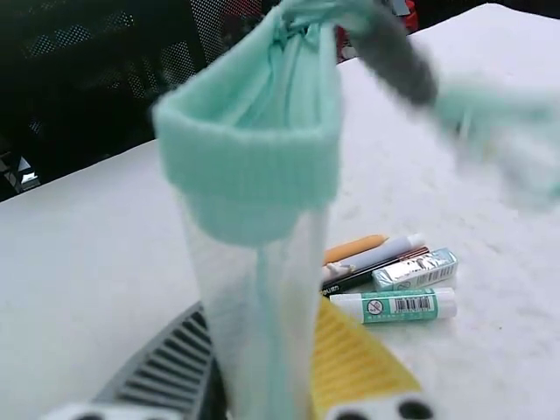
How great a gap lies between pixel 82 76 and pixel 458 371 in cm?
54.1

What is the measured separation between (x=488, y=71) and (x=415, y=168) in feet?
0.79

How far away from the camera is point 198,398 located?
0.339ft

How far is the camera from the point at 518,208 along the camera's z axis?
1.054ft

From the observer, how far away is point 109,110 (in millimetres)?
577

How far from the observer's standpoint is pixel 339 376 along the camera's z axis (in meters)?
0.12

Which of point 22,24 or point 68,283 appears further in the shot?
point 22,24

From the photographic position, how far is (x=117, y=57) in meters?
0.54

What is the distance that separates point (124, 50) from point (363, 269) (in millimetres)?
448

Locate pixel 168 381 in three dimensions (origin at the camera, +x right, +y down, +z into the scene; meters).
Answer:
(-0.030, 0.046, 0.108)

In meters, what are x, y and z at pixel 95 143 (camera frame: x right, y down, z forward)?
(-0.278, -0.104, 0.601)

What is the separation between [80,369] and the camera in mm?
273

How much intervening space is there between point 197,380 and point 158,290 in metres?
0.22

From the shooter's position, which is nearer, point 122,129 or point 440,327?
point 440,327

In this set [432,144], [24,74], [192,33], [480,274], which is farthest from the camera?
[192,33]

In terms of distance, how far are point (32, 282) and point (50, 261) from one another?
0.91 inches

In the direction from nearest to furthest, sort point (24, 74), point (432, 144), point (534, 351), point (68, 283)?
point (534, 351) → point (68, 283) → point (432, 144) → point (24, 74)

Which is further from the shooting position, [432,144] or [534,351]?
[432,144]

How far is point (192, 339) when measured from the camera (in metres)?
0.12

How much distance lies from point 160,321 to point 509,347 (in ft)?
0.77

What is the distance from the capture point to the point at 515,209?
0.32 metres

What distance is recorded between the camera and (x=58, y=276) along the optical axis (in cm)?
34.1

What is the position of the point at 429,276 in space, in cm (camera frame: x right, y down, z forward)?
(10.6, 4.5, 28.1)
